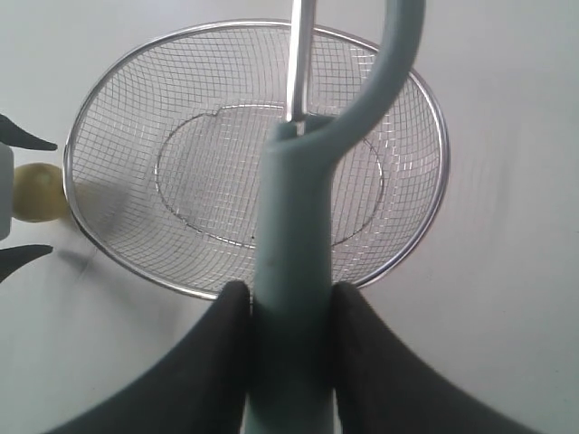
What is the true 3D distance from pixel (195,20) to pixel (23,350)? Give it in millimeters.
About 363 mm.
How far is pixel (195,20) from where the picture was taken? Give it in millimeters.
The depth is 465 mm.
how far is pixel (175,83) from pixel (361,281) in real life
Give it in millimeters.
Approximately 257 mm.
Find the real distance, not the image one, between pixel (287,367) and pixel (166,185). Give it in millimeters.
339 mm
